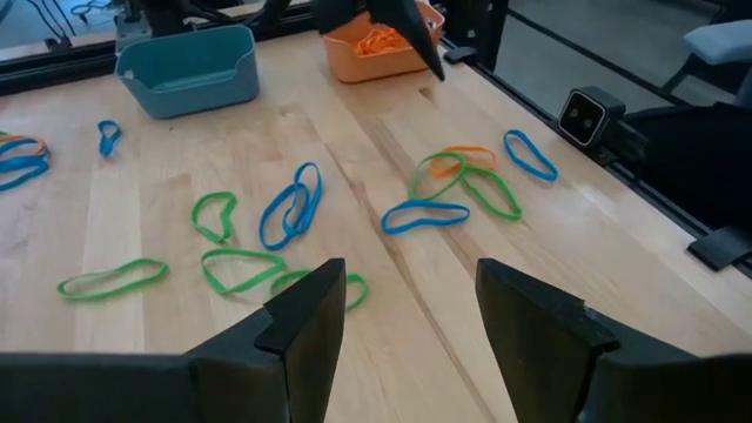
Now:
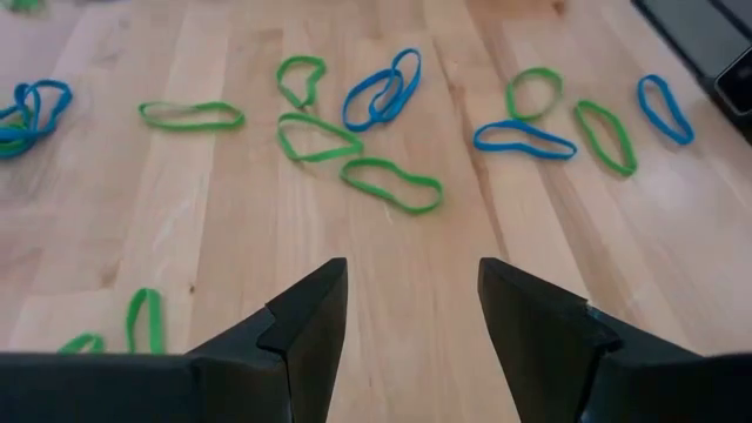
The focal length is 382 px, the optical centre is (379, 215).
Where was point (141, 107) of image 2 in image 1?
[60, 286]
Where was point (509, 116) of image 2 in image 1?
[407, 198]
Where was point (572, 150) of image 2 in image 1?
[467, 212]
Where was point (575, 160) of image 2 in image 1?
[471, 219]
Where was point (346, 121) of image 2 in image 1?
[264, 243]
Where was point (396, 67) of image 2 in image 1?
[299, 181]
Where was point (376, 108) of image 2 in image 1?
[289, 223]
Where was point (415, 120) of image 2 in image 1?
[327, 224]
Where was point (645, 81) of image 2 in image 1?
[508, 136]
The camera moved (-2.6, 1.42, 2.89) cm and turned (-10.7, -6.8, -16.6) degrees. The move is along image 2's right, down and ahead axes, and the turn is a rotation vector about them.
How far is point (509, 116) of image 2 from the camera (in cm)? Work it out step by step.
Match in image 1: (407, 198)
Lens distortion: small
With the camera's turn undone = (407, 198) rotated by (10.7, 6.8, 16.6) degrees = (468, 141)
Shift in x = 468 - 509 = -41 px
Pixels from centre = 468 - 379 = 89 px
Depth = (focal length * move right - pixels from centre * move ahead) / shift = (382 * (-2.6) - 89 * 2.89) / (-41) = (-993.2 - 257.21) / (-41) = -1250.41 / (-41) = 30.5 cm
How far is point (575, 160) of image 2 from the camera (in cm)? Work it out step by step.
Match in image 1: (471, 219)
Lens distortion: small
With the camera's turn undone = (471, 219) rotated by (10.7, 6.8, 16.6) degrees = (526, 181)
Shift in x = 526 - 575 = -49 px
Pixels from centre = 526 - 379 = 147 px
Depth = (focal length * move right - pixels from centre * move ahead) / shift = (382 * (-2.6) - 147 * 2.89) / (-49) = (-993.2 - 424.83) / (-49) = -1418.03 / (-49) = 28.9 cm
